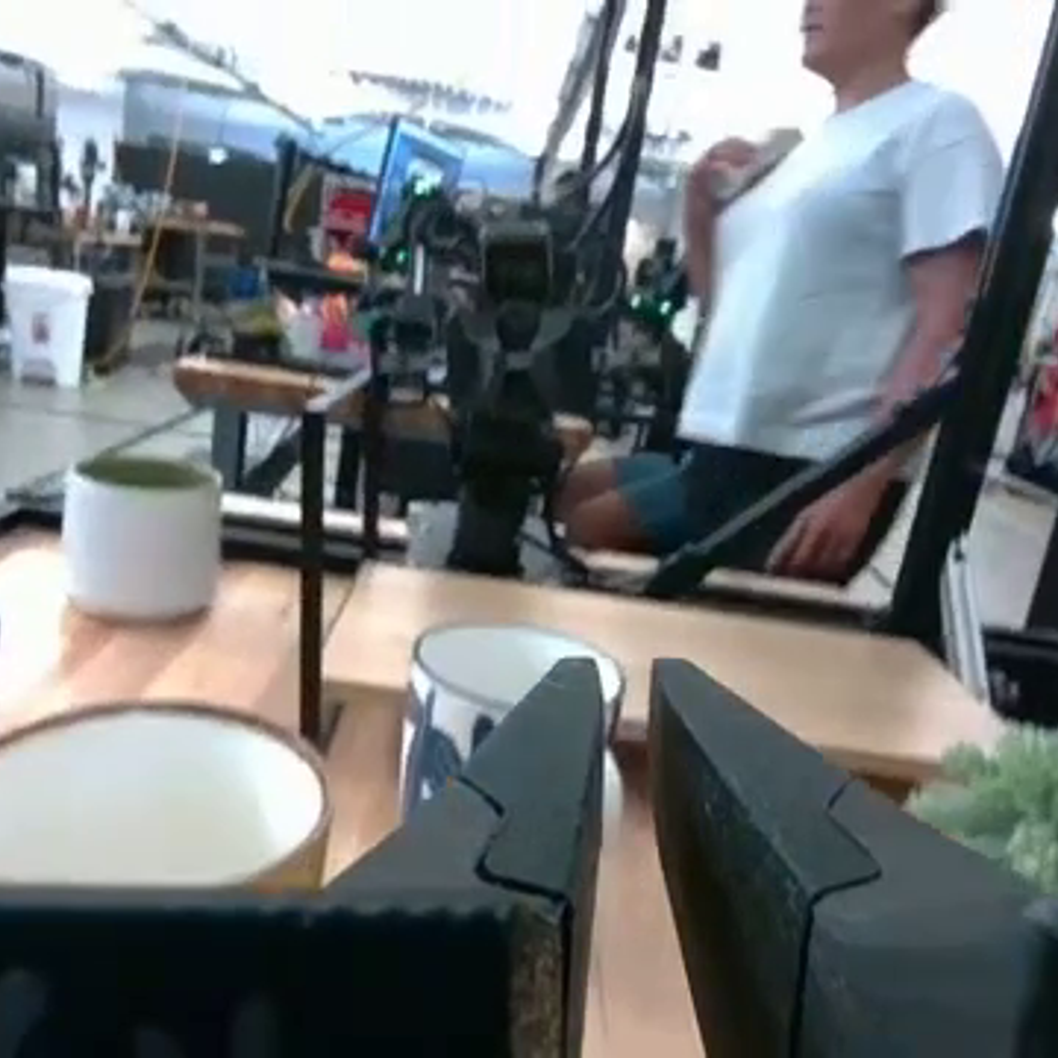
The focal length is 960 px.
1. Which lies at the greater depth: the yellow-sided mug at x=145, y=794 or the white mug at x=139, y=501?
[A] the white mug [B] the yellow-sided mug
A
2. Teleop here, how wide is the white mug at x=139, y=501 so I can set the jaws?
[A] 5.4 cm [B] 9.6 cm
B
